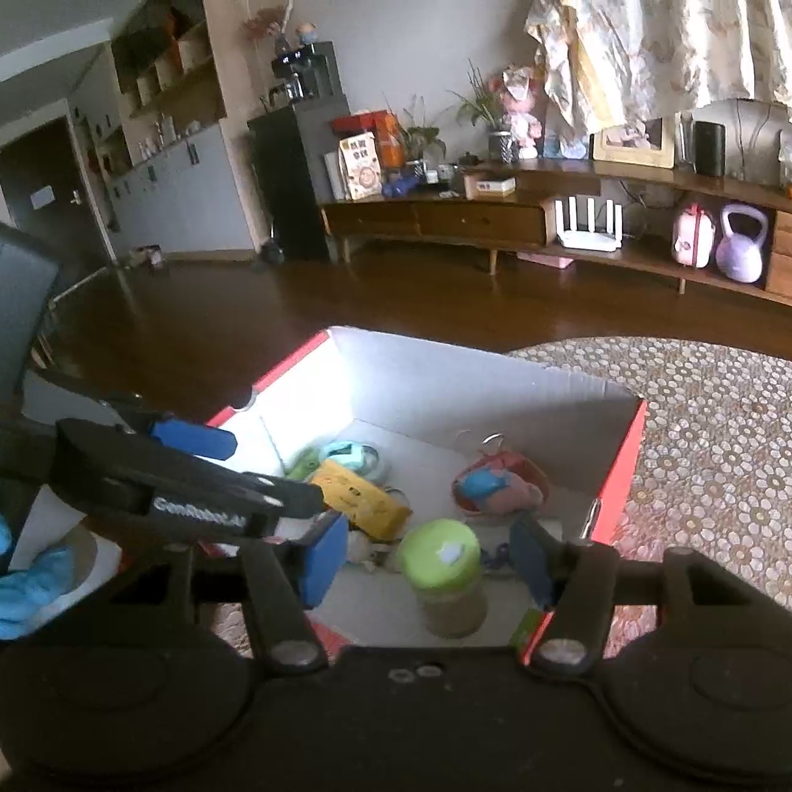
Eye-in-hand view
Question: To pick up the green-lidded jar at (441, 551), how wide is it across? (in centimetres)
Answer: 3.9

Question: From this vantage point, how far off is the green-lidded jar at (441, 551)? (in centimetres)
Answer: 23.6

